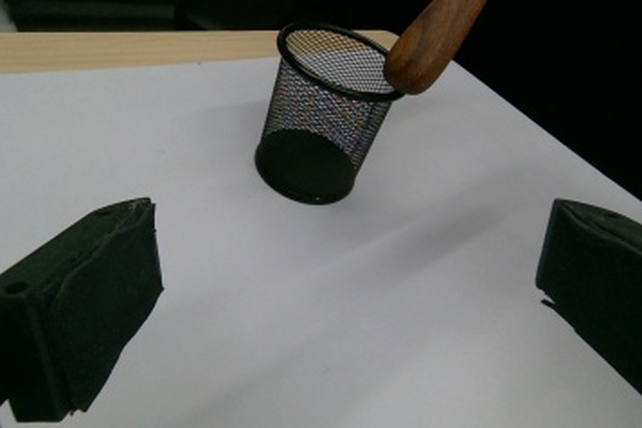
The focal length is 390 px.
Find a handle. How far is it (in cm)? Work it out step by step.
Pixel: (428, 44)
Edges: (412, 22), (453, 51)
Span in the image = √((453 - 412)² + (51 - 22)²) = 50 px
Actual span ≈ 2.7 cm
Distance = focal length · actual span / span in the image = 390 · 2.7 / 50 = 21.1 cm
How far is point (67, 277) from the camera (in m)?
0.060
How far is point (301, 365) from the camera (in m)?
0.210
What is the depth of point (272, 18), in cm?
100.0
